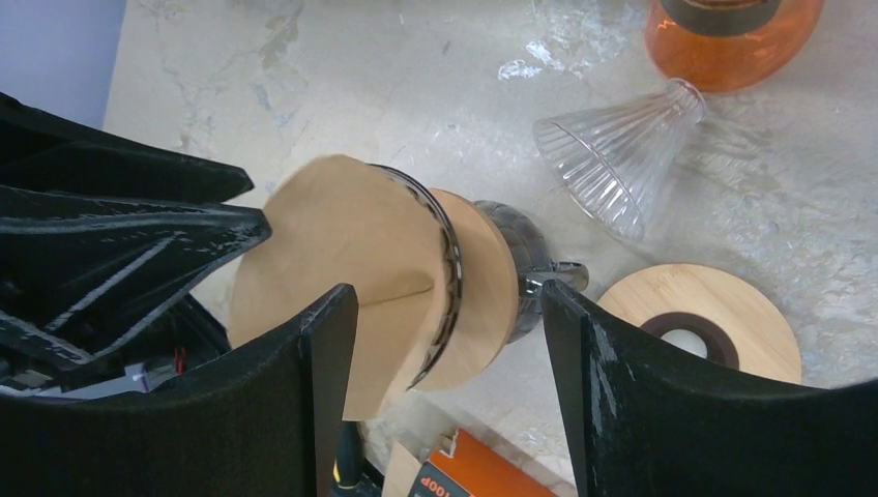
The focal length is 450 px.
The lateral shift required before the jaws line up with the orange carafe is 5 inches right.
In the pointing direction, the distance still to close between the jaws and the orange carafe is 6 inches.
